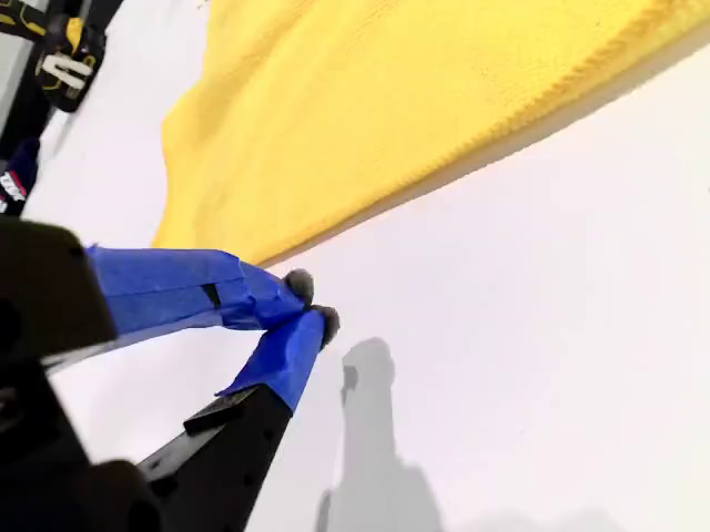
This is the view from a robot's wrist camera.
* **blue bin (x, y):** Not in frame
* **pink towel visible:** False
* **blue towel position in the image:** Not in view
